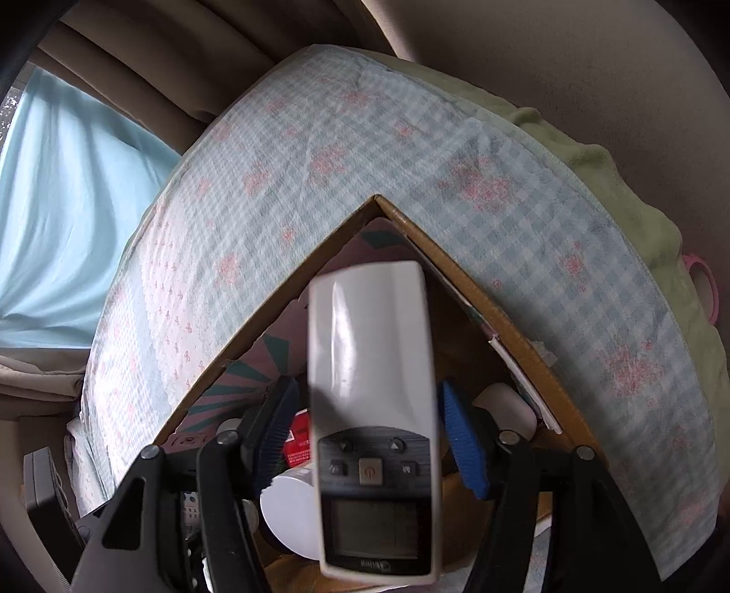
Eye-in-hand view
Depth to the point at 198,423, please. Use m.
~0.20 m

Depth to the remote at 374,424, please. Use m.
~0.10 m

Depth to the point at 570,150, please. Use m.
~0.17 m

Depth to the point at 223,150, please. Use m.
~0.38 m

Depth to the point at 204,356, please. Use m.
~0.31 m

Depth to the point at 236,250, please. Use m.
~0.31 m

